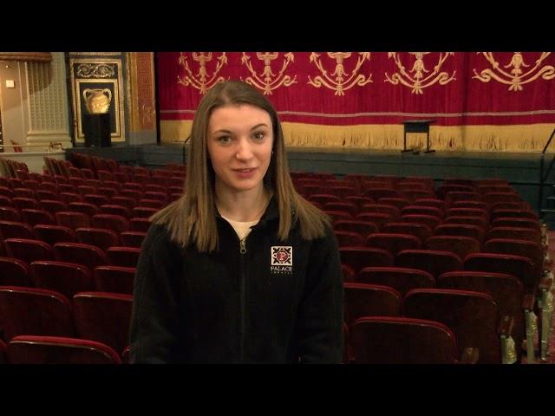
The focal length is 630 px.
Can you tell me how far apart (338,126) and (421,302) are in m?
9.63

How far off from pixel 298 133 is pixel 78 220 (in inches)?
320

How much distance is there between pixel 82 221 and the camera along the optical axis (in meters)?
4.70

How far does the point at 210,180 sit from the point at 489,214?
4.32m

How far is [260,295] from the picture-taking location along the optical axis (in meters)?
1.44

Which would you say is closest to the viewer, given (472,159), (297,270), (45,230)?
(297,270)

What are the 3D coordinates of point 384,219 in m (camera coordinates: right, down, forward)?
(0.81, 0.09, 4.81)

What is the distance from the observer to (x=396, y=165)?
996 cm

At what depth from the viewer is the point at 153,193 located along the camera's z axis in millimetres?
6059

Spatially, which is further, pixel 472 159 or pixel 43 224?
pixel 472 159

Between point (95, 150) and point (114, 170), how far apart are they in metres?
2.57

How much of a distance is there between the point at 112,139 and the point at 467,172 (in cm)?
712

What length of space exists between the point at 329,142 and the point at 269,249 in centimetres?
1079

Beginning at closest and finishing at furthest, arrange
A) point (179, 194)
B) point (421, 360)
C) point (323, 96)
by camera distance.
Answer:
point (421, 360) < point (179, 194) < point (323, 96)

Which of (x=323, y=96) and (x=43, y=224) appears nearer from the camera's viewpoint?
(x=43, y=224)

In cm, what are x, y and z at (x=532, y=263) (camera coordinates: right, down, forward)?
(137, 30, 342)

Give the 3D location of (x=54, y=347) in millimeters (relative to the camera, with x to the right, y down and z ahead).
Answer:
(-625, 390, 1771)

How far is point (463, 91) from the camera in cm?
1089

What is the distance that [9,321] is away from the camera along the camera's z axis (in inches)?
102

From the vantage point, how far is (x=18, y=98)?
12.2m

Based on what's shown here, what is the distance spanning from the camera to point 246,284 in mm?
1434

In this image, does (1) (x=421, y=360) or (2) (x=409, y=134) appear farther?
(2) (x=409, y=134)

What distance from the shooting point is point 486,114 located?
35.1 ft
